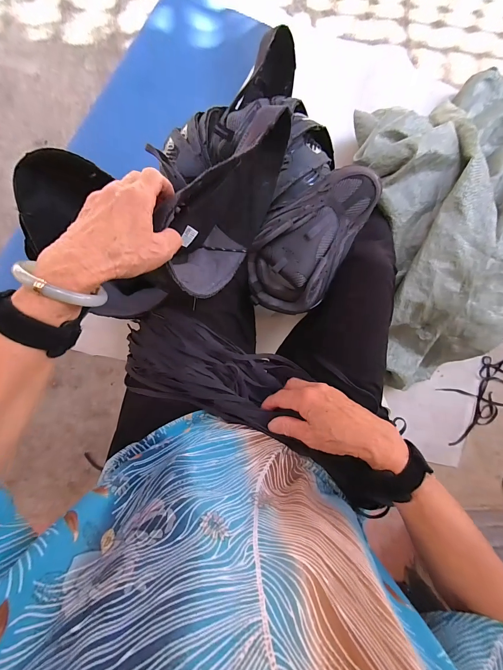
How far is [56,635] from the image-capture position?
16.4 centimetres

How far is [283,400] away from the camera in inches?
13.90

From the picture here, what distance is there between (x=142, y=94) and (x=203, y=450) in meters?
0.967

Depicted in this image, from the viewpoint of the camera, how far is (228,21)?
0.772 meters

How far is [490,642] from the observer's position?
0.769 ft

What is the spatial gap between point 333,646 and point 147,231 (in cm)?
31.2

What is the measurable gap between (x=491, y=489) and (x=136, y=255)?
3.680 feet

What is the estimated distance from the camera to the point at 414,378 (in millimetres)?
756

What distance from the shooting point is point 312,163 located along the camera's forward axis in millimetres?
486

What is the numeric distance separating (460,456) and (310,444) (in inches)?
30.33

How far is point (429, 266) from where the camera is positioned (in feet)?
1.910

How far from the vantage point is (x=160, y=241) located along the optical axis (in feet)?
0.842

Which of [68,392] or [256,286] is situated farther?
[68,392]

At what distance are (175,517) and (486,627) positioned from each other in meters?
0.273

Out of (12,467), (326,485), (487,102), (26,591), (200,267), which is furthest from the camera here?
(487,102)

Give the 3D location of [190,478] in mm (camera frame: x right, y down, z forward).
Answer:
(-60, 141, 290)

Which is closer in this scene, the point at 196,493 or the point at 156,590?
the point at 156,590

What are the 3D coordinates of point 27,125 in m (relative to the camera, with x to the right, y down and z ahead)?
(-0.575, -0.540, 0.759)

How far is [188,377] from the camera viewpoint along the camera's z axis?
377mm

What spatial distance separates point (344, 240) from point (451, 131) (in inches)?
16.14

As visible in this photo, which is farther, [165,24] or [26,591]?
[165,24]

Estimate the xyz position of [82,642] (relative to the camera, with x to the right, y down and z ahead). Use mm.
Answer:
(-91, 167, 160)

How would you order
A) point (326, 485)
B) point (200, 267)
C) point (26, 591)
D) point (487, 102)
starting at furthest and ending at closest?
1. point (487, 102)
2. point (200, 267)
3. point (326, 485)
4. point (26, 591)
